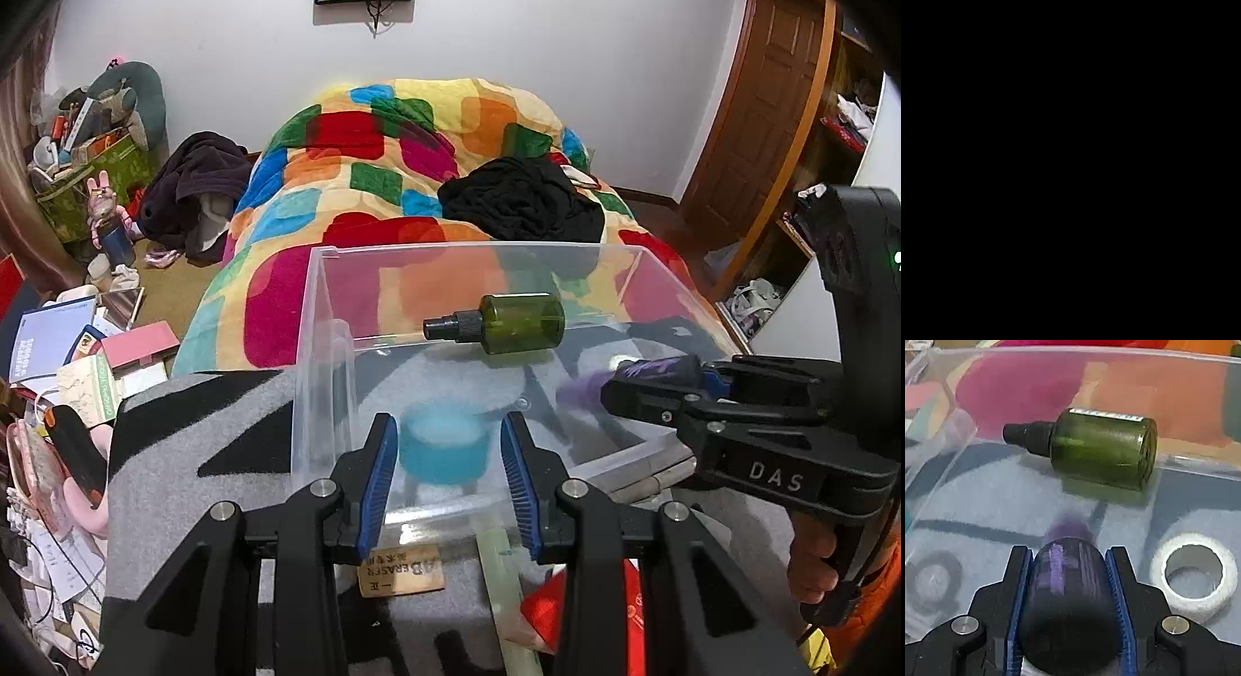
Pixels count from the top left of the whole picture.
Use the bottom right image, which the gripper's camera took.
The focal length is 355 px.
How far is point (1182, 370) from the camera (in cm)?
16.5
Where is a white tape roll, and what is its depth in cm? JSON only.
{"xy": [1194, 575], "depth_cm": 14.5}
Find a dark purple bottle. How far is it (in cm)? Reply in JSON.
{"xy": [1066, 607], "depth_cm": 8.7}
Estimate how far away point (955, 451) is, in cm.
26.3
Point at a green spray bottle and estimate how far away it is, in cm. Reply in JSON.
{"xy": [1106, 447], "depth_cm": 18.5}
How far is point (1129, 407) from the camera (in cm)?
19.7
